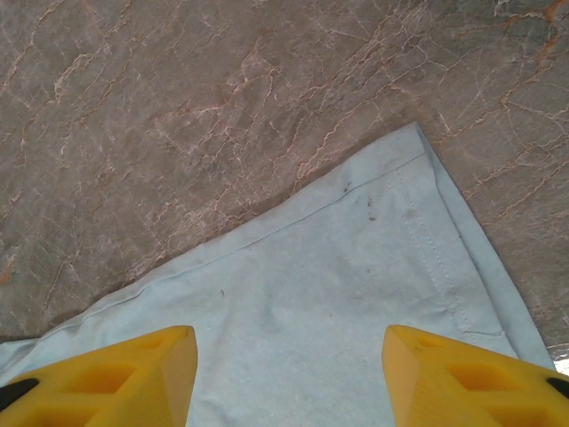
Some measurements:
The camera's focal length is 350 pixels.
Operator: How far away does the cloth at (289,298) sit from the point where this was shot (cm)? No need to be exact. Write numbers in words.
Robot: twenty centimetres
